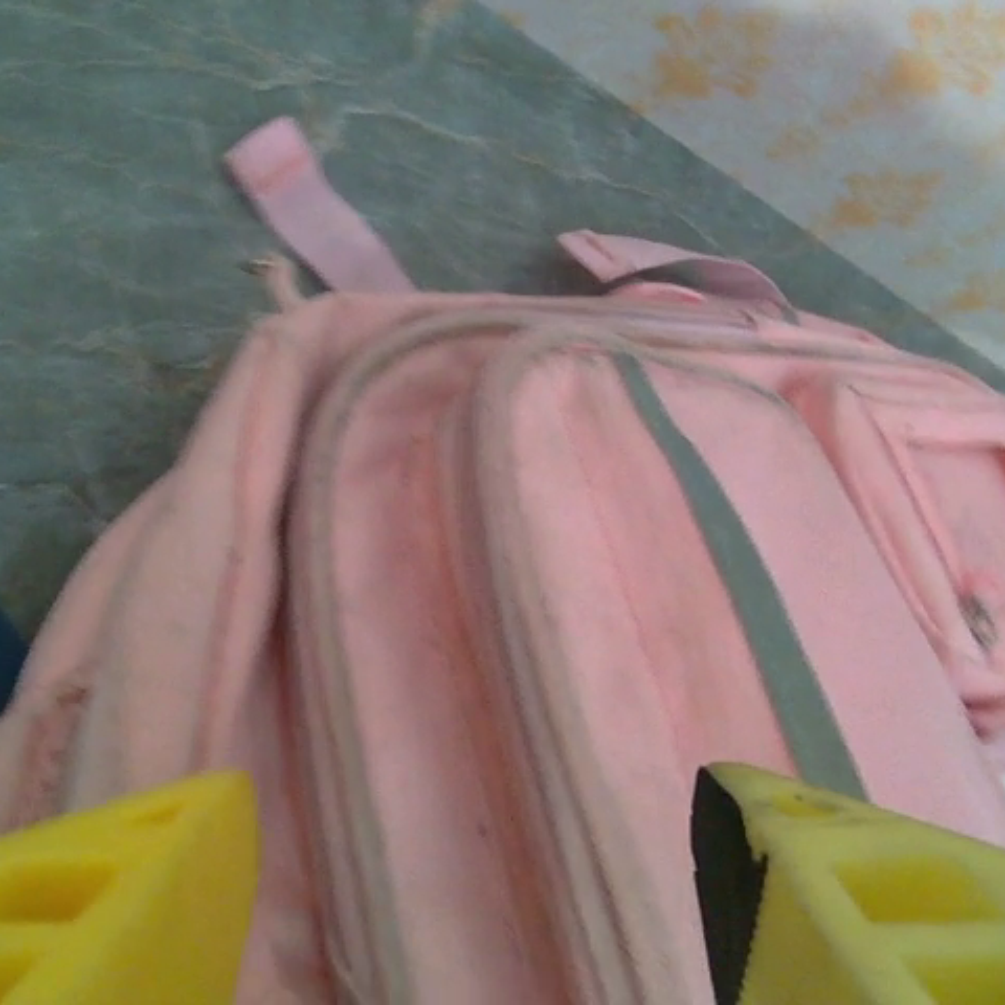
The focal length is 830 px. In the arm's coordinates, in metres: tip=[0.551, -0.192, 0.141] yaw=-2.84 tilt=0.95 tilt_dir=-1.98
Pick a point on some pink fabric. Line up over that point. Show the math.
Pink fabric: pixel (497, 629)
Where the gripper would land: (257, 774)
Gap right in the picture: about 0.032 m
Gap up in the picture: about 0.023 m
Picture right, in the arm's axes = (cos(yaw), sin(yaw)) = (cos(-2.84), sin(-2.84)) = (-0.955, -0.297)
Picture up, in the arm's axes = (-sin(yaw), cos(yaw)) = (0.297, -0.955)
Move = gap right * picture right + gap up * picture up = 0.032 * (-0.955, -0.297) + 0.023 * (0.297, -0.955) = (-0.024, -0.031) m
Target = tip + move = (0.551, -0.192) + (-0.024, -0.031) = (0.527, -0.223) m
Distance to move = sqrt((-0.024)^2 + (-0.031)^2) = 0.039 m
Lined up already (within 0.02 m)? 0.039 >= 0.02, so no
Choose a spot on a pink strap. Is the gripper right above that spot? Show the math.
Pink strap: pixel (310, 199)
Where the gripper would land: (257, 774)
Gap right in the picture: about 0.039 m
Gap up in the picture: about 0.149 m
Picture right, in the arm's axes = (cos(yaw), sin(yaw)) = (cos(-2.84), sin(-2.84)) = (-0.955, -0.297)
Picture up, in the arm's axes = (-sin(yaw), cos(yaw)) = (0.297, -0.955)
Move = gap right * picture right + gap up * picture up = 0.039 * (-0.955, -0.297) + 0.149 * (0.297, -0.955) = (0.007, -0.154) m
Target = tip + move = (0.551, -0.192) + (0.007, -0.154) = (0.558, -0.346) m
Distance to move = sqrt(0.007^2 + (-0.154)^2) = 0.154 m
Lined up (within 0.02 m)? 0.154 >= 0.02, so no
